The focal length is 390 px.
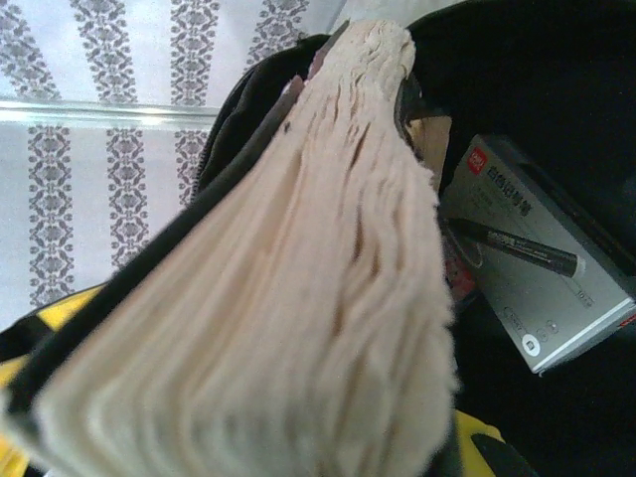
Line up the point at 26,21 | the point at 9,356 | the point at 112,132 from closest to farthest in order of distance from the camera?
the point at 9,356
the point at 26,21
the point at 112,132

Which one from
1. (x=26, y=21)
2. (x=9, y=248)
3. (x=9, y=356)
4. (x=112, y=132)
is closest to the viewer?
(x=9, y=356)

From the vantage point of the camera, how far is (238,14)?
0.61m

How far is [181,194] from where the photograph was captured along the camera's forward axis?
2.736 ft

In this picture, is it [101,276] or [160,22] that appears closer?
[160,22]

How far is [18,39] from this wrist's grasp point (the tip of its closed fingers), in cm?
77.0

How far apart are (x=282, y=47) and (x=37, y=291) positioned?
2.062ft

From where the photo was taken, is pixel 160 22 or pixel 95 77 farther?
pixel 95 77

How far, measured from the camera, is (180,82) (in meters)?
0.76

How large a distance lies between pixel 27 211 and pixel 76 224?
84 mm

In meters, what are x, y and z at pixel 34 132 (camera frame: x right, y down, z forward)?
(-0.554, -0.215, 0.754)

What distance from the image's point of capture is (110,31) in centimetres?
60.7

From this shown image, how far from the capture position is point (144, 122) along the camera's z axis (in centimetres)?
82.4

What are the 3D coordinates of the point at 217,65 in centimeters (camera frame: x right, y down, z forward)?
(-18.8, -33.0, 72.2)

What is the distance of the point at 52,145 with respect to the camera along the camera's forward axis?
76.2 centimetres

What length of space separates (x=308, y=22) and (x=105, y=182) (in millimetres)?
500

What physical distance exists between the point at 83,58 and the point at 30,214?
0.30m

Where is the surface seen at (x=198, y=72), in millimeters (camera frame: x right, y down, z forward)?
(-227, -323, 734)

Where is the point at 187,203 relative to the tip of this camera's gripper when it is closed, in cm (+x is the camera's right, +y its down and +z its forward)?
(-28.0, -12.0, 74.1)

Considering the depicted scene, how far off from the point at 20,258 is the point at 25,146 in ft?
0.72

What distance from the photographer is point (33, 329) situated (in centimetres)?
20.8

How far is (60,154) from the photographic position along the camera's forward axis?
76.4 centimetres

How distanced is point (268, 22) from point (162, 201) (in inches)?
16.18

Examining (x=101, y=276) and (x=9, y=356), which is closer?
(x=9, y=356)

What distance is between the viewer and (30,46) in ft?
2.01
